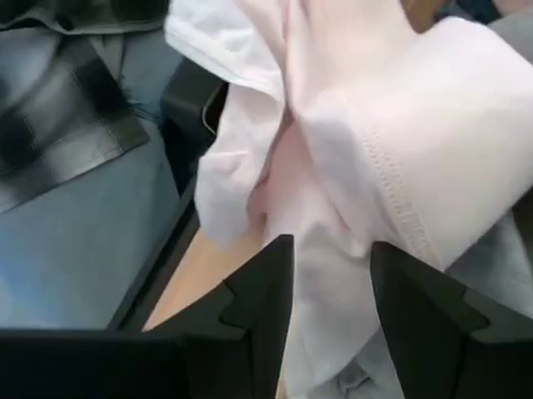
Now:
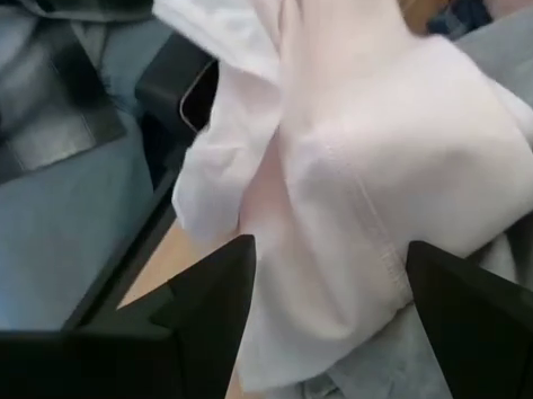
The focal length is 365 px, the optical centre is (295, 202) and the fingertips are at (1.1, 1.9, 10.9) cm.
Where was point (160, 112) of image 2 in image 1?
[182, 119]
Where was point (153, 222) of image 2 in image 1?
[184, 224]
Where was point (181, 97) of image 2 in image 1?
[203, 107]
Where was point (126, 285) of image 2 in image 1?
[162, 286]
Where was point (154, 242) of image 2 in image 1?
[186, 243]
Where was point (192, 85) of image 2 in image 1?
[211, 95]
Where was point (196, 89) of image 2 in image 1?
[216, 99]
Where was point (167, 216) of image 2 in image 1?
[194, 218]
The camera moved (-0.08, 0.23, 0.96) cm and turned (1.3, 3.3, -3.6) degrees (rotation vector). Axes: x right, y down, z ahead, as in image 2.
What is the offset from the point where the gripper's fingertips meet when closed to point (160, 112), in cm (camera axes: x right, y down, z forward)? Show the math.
In image 1: (182, 119)
Lens distortion: small
Without the rotation = (182, 119) rotated by (-1.3, -3.3, 3.6) degrees = (164, 118)
Parallax in y = 118 − 112 = 6 px, too small to triangulate
Depth by eye ≈ 15.5 cm
Right of the camera = (x − centre x) × depth ÷ focal length = (160 − 295) × 15.5 ÷ 365 = -5.7 cm
Down from the camera = (y − centre y) × depth ÷ focal length = (112 − 202) × 15.5 ÷ 365 = -3.8 cm
From the fingertips = (right, down, depth) − fingertips = (-5.7, -3.8, 15.5) − (1.1, 1.9, 10.9) = (-6.8, -5.7, 4.6) cm
Between the fingers? no
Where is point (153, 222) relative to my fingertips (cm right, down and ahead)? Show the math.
In image 1: (184, 224)
Lens distortion: small
Without the rotation = (184, 224) rotated by (-1.3, -3.3, 3.6) degrees = (159, 225)
Parallax in x = 159 − 153 = 6 px, too small to triangulate
Depth by eye ≈ 20.2 cm
Right of the camera = (x − centre x) × depth ÷ focal length = (153 − 295) × 20.2 ÷ 365 = -7.9 cm
Down from the camera = (y − centre y) × depth ÷ focal length = (222 − 202) × 20.2 ÷ 365 = 1.1 cm
From the fingertips = (right, down, depth) − fingertips = (-7.9, 1.1, 20.2) − (1.1, 1.9, 10.9) = (-9.0, -0.8, 9.3) cm
Between the fingers? no
